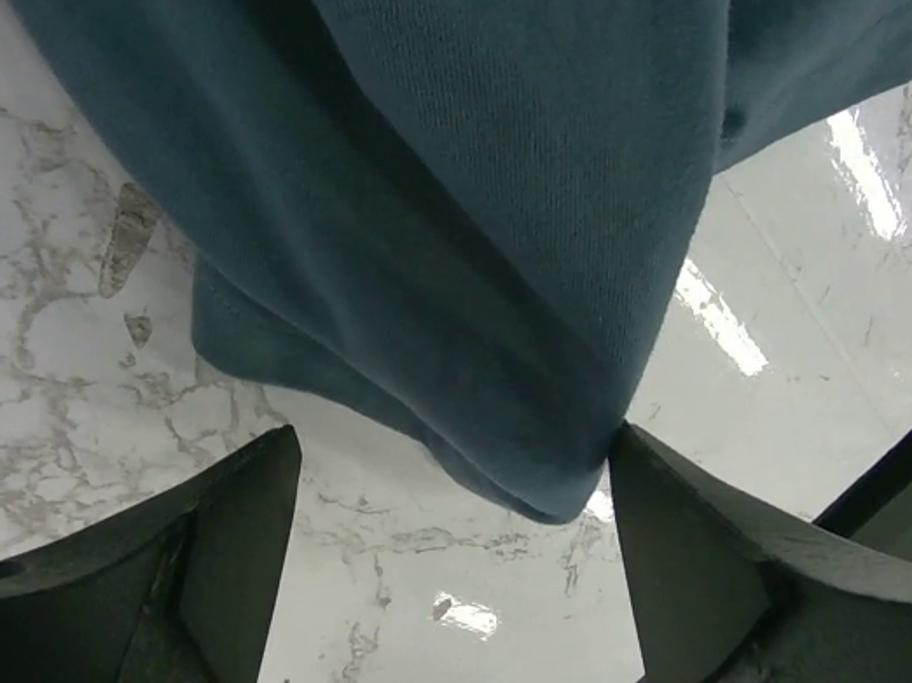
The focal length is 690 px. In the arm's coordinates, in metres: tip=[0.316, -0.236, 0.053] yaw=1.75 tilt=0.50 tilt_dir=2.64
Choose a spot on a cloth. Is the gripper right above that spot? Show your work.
Cloth: pixel (434, 151)
Going straight down, the gripper lands at: (449, 439)
Offset right in the picture: about -0.005 m
Offset up in the picture: about 0.063 m
Picture right, in the arm's axes = (cos(yaw), sin(yaw)) = (cos(1.75), sin(1.75)) = (-0.178, 0.984)
Picture up, in the arm's axes = (-sin(yaw), cos(yaw)) = (-0.984, -0.178)
Move = offset right * picture right + offset up * picture up = -0.005 * (-0.178, 0.984) + 0.063 * (-0.984, -0.178) = (-0.061, -0.016) m
Goal = tip + move = (0.316, -0.236) + (-0.061, -0.016) = (0.255, -0.252) m
Length of the move = sqrt((-0.061)^2 + (-0.016)^2) = 0.063 m
Lined up (within 0.02 m)? 0.063 >= 0.02, so no
